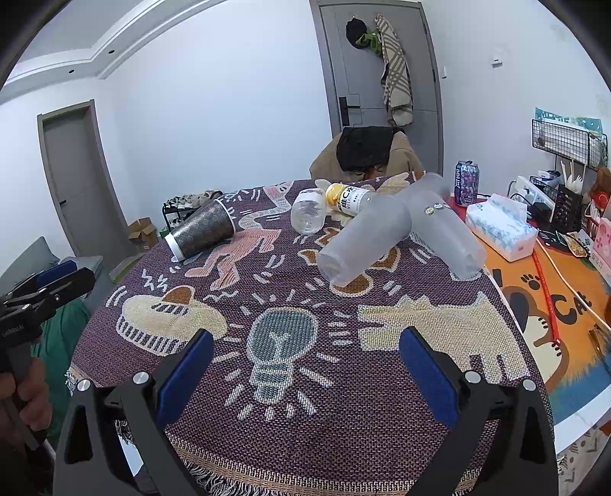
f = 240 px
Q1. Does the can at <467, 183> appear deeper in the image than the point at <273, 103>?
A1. no

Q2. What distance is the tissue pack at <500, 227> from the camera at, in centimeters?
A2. It's roughly 29.6 cm from the lens.

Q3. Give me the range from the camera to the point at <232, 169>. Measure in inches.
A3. The point at <232, 169> sits about 73.6 in away.

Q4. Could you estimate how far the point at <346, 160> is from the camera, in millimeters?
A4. I'd estimate 1044 mm.

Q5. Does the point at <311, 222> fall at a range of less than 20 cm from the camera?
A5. no

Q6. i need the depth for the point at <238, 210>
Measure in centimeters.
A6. Depth: 62.8 cm.

